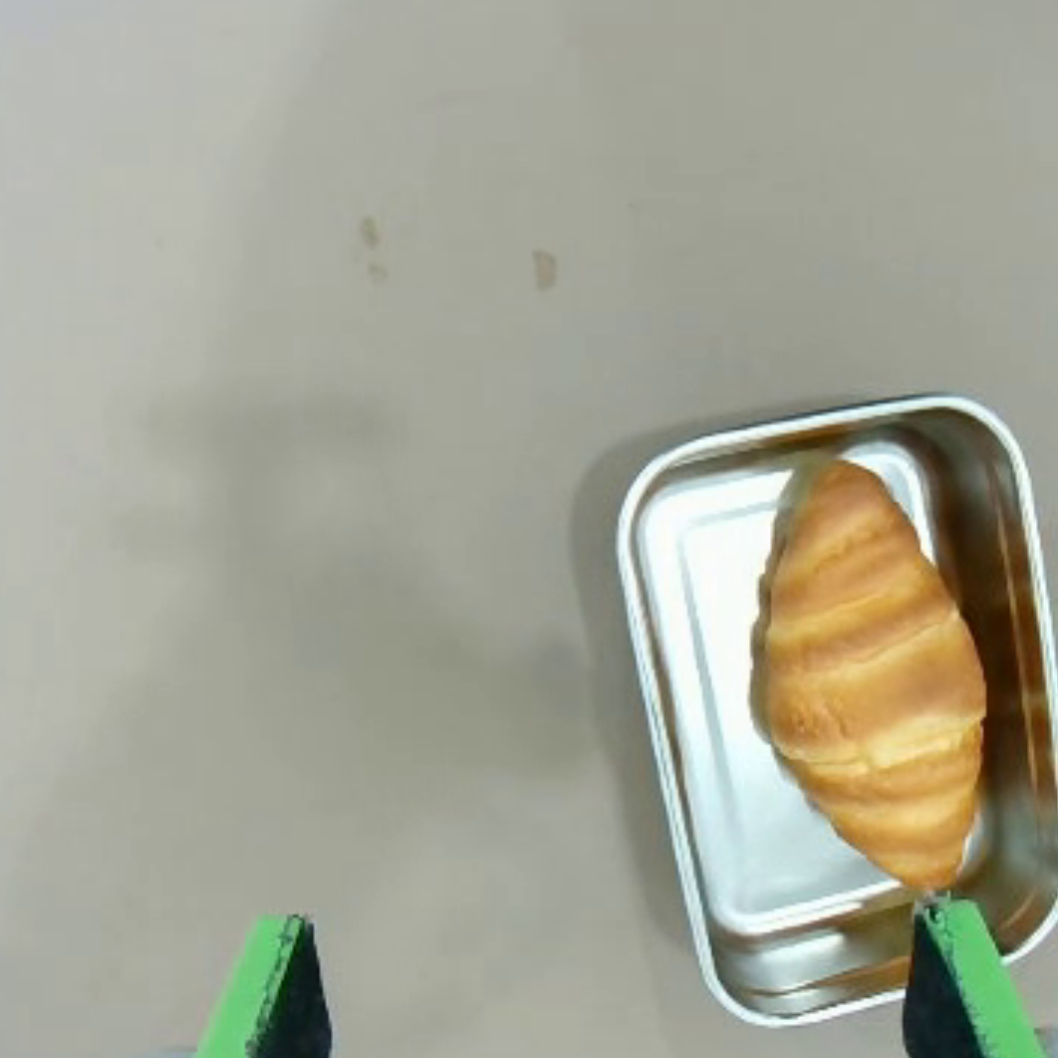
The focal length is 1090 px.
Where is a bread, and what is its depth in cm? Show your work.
Position in the image: (874, 682)
Edges: (858, 847), (890, 493)
Apparent span = √((890 - 858)² + (847 - 493)²) = 355 px
True span ≈ 11.4 cm
Depth = focal length × true span / apparent span = 1090 × 11.4 / 355 = 35.0 cm
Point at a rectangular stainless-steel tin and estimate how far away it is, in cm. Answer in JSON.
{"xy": [802, 927], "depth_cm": 37.7}
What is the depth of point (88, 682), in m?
0.35
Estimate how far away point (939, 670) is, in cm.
32.1
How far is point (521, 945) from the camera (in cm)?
37.1
